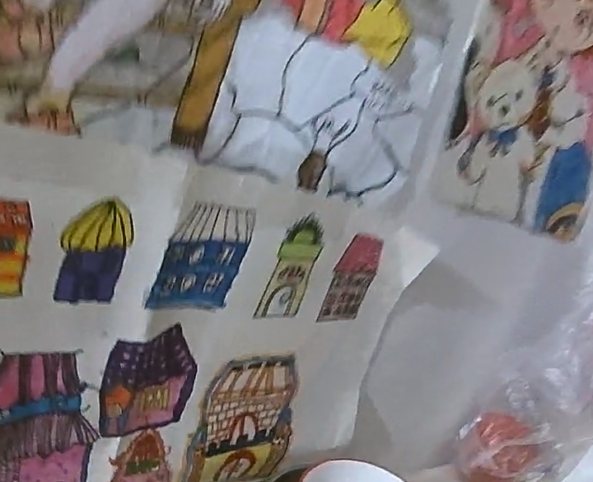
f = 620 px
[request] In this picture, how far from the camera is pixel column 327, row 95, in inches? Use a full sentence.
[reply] Pixel column 327, row 95 has a depth from the camera of 13.5 in.
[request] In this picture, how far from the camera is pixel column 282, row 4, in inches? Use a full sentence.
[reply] Pixel column 282, row 4 has a depth from the camera of 12.1 in.
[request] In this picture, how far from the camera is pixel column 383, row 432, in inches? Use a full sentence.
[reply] Pixel column 383, row 432 has a depth from the camera of 18.9 in.
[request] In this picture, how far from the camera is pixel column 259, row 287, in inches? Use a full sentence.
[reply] Pixel column 259, row 287 has a depth from the camera of 14.1 in.
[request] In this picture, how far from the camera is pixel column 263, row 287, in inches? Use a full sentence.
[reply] Pixel column 263, row 287 has a depth from the camera of 14.2 in.
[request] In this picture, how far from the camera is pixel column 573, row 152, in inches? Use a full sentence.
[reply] Pixel column 573, row 152 has a depth from the camera of 20.4 in.
